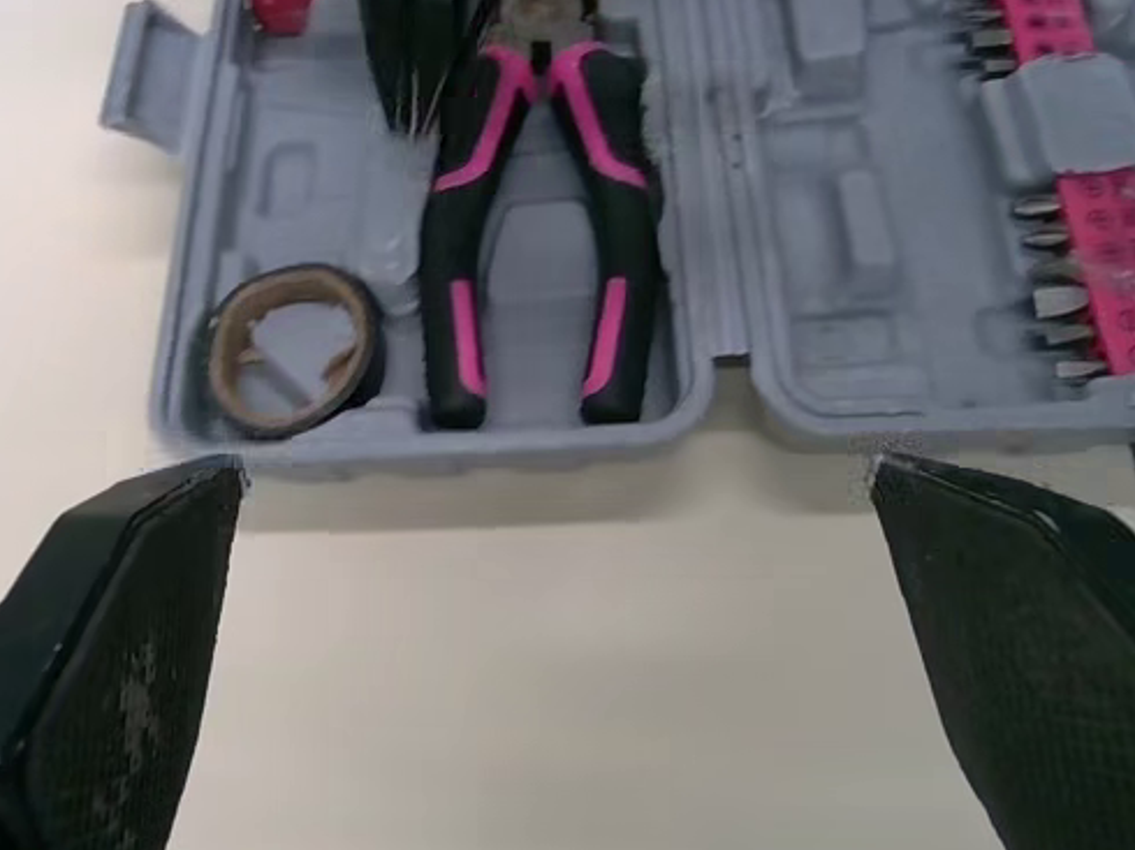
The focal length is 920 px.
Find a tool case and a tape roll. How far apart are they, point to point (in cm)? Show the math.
Tool case: at (844, 172), depth ≈ 20.9 cm
Tape roll: at (355, 371), depth ≈ 20.0 cm
Offset across the image ≈ 12.0 cm
Depth offset = 20.9 − 20.0 = 0.9 cm
Distance = √(offset across the image² + depth offset²) = √(12.0² + 0.9²) = 12.0 cm
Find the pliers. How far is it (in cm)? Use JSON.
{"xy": [540, 33], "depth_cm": 22.8}
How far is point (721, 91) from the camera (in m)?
0.213
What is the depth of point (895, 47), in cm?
22.0
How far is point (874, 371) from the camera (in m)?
0.188
